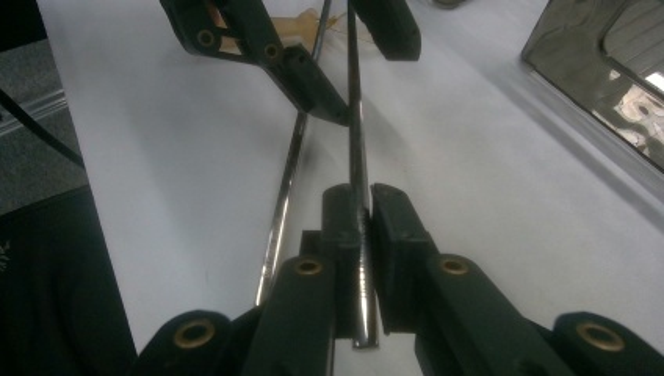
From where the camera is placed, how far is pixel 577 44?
6.52 inches

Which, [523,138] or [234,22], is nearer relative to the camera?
[234,22]

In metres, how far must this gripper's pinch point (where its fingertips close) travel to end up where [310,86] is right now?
0.05

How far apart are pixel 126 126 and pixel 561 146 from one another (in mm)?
237

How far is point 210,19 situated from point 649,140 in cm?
19.8

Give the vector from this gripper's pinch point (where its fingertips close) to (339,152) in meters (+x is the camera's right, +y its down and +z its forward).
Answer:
(-0.005, -0.025, 0.066)

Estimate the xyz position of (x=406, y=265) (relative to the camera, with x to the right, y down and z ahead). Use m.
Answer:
(0.016, 0.017, 0.075)

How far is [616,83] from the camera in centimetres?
15.9

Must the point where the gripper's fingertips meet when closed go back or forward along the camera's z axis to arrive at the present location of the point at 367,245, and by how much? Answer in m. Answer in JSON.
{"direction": "back", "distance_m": 0.022}

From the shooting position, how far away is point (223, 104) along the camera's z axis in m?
0.20

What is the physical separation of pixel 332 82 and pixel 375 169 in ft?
0.21

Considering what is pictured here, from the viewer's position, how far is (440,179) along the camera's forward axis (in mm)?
168

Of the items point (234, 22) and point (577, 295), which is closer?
point (234, 22)

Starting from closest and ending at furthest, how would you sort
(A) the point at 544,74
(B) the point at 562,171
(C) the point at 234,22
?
(C) the point at 234,22
(B) the point at 562,171
(A) the point at 544,74

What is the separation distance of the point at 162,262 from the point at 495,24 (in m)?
0.24

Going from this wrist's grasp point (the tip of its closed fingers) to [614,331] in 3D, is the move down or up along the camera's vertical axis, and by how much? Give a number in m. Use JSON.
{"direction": "down", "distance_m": 0.016}

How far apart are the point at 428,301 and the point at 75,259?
0.31 meters

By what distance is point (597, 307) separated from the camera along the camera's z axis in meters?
0.14

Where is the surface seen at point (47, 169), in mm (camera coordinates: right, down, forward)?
(-832, -54, 990)

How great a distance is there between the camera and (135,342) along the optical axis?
0.14 metres

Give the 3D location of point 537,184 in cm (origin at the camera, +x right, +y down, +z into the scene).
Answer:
(10.0, -0.2, 16.4)

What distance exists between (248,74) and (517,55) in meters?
0.16

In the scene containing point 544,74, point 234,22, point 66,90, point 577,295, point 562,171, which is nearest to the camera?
point 234,22

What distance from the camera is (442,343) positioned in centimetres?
6.0

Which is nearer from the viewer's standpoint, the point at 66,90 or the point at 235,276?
the point at 235,276

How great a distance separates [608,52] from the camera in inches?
6.10

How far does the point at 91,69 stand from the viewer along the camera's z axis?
0.22 m
